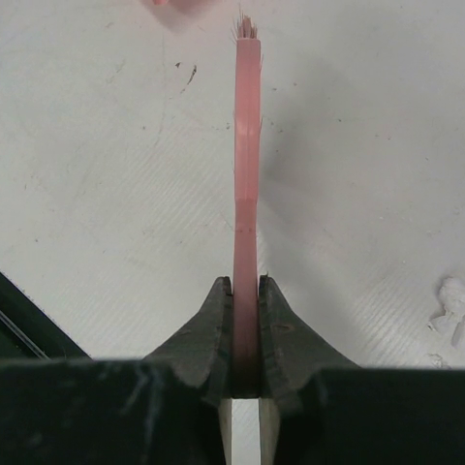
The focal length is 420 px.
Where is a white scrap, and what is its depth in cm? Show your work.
Position in the image: (449, 324)
Opposite edges: (443, 335), (461, 281)
Size in pixels = √((461 − 443)² + (335 − 281)²) = 57 px
Physical size ≈ 4.0 cm
Distance from the camera = focal length × physical size ÷ size in pixels = 420 × 4.0 ÷ 57 = 29.5 cm
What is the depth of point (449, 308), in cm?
29.2
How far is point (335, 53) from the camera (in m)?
0.328
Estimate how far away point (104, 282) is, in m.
0.340
